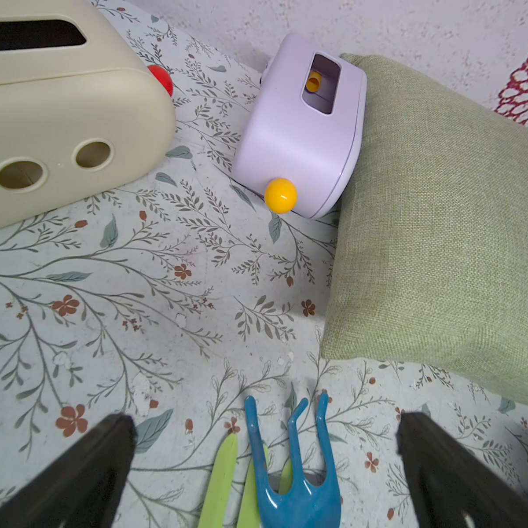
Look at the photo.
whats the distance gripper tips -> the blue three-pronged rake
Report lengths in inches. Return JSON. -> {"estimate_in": 6.3}
